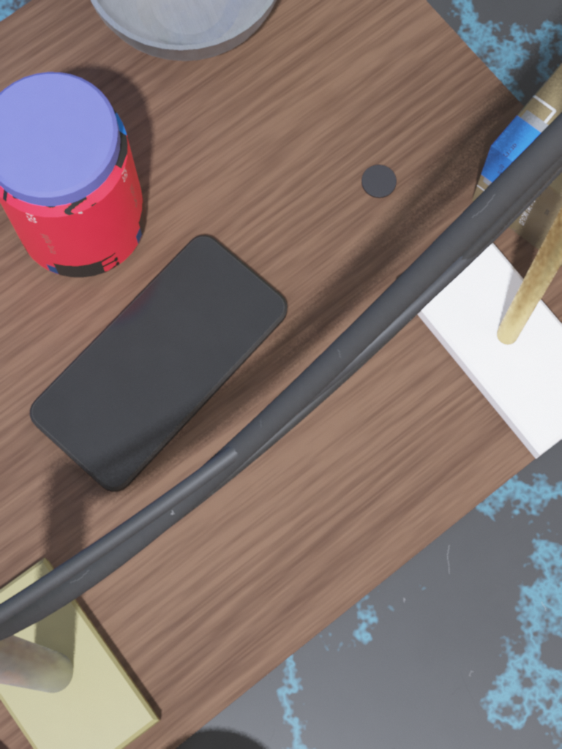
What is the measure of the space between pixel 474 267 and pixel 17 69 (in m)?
0.297

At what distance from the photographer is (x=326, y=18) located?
0.787m

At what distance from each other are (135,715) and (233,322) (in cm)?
21.8

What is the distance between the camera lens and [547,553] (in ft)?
2.306

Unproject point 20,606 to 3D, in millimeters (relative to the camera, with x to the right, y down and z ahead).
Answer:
(-96, 85, 477)

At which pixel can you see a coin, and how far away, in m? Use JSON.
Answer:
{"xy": [378, 181], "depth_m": 0.757}

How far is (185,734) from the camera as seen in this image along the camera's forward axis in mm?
676

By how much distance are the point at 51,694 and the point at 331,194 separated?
0.318 metres

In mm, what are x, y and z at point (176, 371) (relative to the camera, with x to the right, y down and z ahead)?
(-58, -1, 720)

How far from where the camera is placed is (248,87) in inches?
30.52

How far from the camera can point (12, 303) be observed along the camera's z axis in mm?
739

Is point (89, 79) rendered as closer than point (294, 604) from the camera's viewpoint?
No

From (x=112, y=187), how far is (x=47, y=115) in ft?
0.154

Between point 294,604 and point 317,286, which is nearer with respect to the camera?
point 294,604

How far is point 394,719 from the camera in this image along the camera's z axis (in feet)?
2.231

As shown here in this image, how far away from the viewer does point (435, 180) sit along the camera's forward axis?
75.9 centimetres

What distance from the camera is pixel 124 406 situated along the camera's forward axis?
715mm

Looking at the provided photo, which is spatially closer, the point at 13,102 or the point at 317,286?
the point at 13,102
